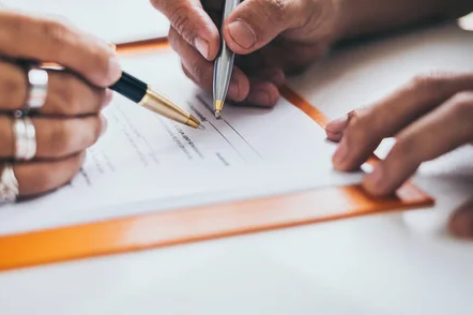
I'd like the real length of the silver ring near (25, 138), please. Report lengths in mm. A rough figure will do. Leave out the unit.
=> 19
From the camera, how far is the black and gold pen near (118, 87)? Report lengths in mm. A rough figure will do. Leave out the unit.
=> 464
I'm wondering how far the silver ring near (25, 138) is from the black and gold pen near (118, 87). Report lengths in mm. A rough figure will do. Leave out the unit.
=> 59
